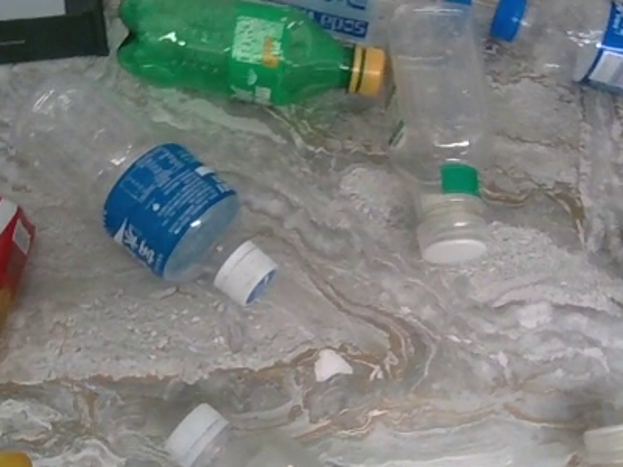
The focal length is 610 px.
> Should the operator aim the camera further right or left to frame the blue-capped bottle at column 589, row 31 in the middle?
Right.
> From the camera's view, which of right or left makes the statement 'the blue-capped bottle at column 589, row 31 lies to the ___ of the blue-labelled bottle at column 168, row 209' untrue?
Left.
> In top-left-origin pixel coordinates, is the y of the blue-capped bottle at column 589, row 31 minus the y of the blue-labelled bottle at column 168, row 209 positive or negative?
Negative.
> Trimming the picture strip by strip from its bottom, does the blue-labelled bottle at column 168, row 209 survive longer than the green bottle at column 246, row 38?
No.
